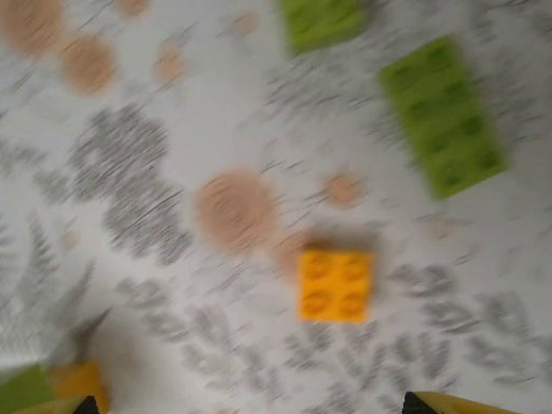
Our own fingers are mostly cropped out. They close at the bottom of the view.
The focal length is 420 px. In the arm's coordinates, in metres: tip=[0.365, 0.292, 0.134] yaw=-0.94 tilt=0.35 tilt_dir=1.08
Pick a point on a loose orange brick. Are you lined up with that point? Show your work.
Loose orange brick: pixel (334, 284)
Spot straight below the gripper: (285, 295)
Error right in the image ≈ 0.023 m
Error up in the image ≈ 0.010 m
Image right, in the arm's axes = (cos(yaw), sin(yaw)) = (cos(-0.94), sin(-0.94)) = (0.590, -0.808)
Image up, in the arm's axes = (-sin(yaw), cos(yaw)) = (0.808, 0.590)
Move = error right × image right + error up × image up = 0.023 × (0.590, -0.808) + 0.010 × (0.808, 0.590) = (0.022, -0.013) m
Target = tip + move = (0.365, 0.292) + (0.022, -0.013) = (0.387, 0.279) m
Distance to move = √(0.022² + (-0.013)²) = 0.026 m
Lined up (within 0.02 m)? 0.026 ≥ 0.02, so no
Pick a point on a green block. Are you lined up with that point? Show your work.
Green block: pixel (4, 396)
Spot straight below the gripper: (285, 295)
Error right in the image ≈ -0.112 m
Error up in the image ≈ -0.031 m
Image right, in the arm's axes = (cos(yaw), sin(yaw)) = (cos(-0.94), sin(-0.94)) = (0.590, -0.808)
Image up, in the arm's axes = (-sin(yaw), cos(yaw)) = (0.808, 0.590)
Move = error right × image right + error up × image up = -0.112 × (0.590, -0.808) + (-0.031) × (0.808, 0.590) = (-0.091, 0.072) m
Target = tip + move = (0.365, 0.292) + (-0.091, 0.072) = (0.274, 0.364) m
Distance to move = √((-0.091)² + 0.072²) = 0.116 m
Lined up (within 0.02 m)? 0.116 ≥ 0.02, so no
